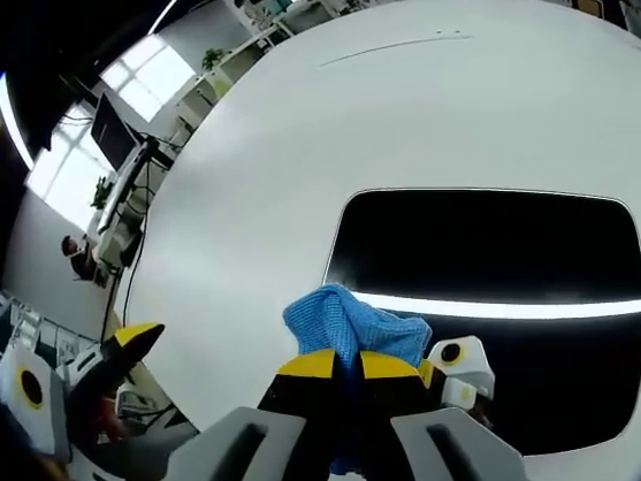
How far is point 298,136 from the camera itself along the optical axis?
278 mm

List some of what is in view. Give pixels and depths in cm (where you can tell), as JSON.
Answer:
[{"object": "dark rectangular mirror", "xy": [494, 250]}, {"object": "blue cleaning cloth", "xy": [350, 326], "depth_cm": 11.1}, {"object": "white table", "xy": [297, 147], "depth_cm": 26.7}]

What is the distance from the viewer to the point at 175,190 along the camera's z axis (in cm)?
44.8

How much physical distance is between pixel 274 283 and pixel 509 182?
0.645 ft

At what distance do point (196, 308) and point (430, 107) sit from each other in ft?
1.059

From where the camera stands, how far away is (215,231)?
0.273m

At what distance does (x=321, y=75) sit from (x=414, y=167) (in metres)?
0.306

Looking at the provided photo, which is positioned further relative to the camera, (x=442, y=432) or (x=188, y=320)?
(x=188, y=320)

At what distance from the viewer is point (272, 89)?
44.1cm

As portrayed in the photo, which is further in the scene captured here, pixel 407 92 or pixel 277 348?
pixel 407 92

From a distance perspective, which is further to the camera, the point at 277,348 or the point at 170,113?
the point at 170,113

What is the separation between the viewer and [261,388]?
15.3cm

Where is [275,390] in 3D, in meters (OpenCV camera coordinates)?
(-0.016, 0.052, 0.071)

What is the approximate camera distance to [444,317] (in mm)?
115

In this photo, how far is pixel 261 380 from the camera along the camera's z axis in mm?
157

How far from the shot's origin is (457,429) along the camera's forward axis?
4.4cm

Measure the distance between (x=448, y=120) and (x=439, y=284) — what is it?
0.155 meters

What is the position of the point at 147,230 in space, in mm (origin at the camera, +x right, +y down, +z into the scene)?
(-397, -23, 451)
